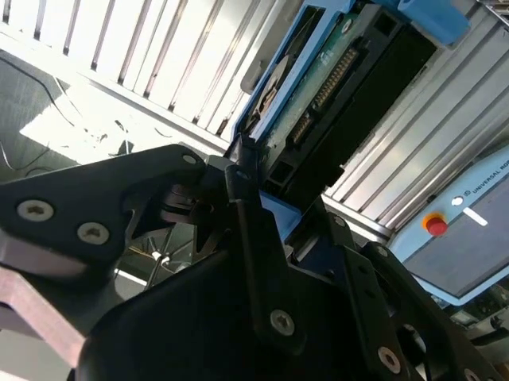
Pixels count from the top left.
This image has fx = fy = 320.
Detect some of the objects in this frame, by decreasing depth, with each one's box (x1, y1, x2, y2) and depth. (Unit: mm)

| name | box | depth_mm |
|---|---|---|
| green circuit board | [264, 14, 358, 149] | 115 |
| black electronic module | [259, 4, 436, 209] | 106 |

